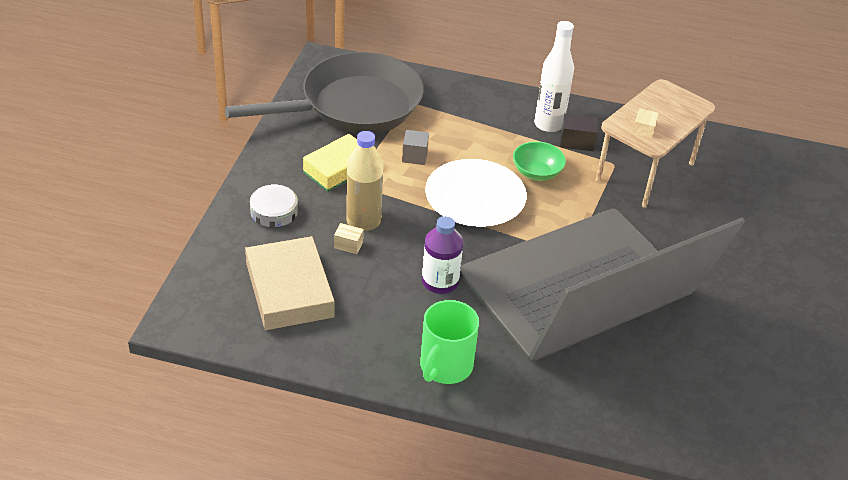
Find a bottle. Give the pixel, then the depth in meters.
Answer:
(442,257), 1.880 meters

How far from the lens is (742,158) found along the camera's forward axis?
2253 millimetres

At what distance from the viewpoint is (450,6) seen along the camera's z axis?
4.182 metres

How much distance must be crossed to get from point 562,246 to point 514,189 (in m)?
0.165

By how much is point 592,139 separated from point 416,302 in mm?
544

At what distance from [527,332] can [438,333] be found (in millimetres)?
151

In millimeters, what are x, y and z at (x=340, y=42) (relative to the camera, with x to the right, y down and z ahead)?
(-261, -616, 3559)

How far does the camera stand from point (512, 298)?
1.925m

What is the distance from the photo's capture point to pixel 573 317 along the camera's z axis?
1.765 m

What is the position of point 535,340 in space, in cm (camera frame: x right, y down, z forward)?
(18.2, 16.4, 186.1)

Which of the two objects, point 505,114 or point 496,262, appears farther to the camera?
point 505,114

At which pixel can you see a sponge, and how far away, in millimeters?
(330, 163), 2111 millimeters

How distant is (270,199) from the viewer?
2.036 metres

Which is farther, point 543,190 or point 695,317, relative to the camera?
point 543,190

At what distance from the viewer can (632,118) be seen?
210.0 cm

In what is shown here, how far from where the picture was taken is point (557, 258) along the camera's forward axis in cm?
200.2

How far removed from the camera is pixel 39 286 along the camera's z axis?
3071 mm

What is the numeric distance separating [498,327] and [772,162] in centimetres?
73.0
